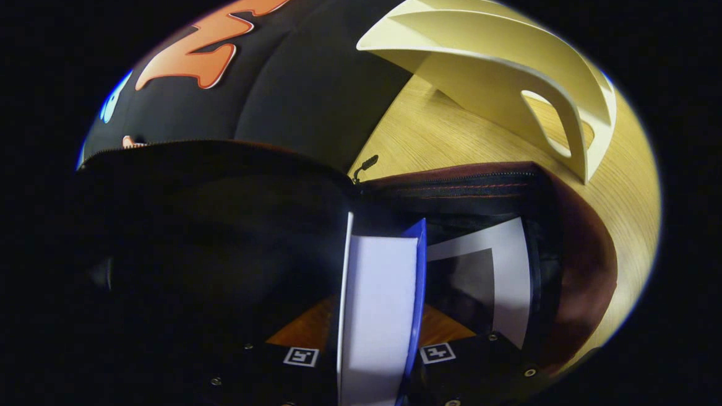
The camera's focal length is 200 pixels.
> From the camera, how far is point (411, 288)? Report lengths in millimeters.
78
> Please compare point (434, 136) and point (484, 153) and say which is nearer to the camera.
point (484, 153)
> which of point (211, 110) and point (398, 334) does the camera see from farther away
point (211, 110)
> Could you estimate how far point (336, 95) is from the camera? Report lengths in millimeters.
362
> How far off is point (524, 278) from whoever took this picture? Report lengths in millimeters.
95
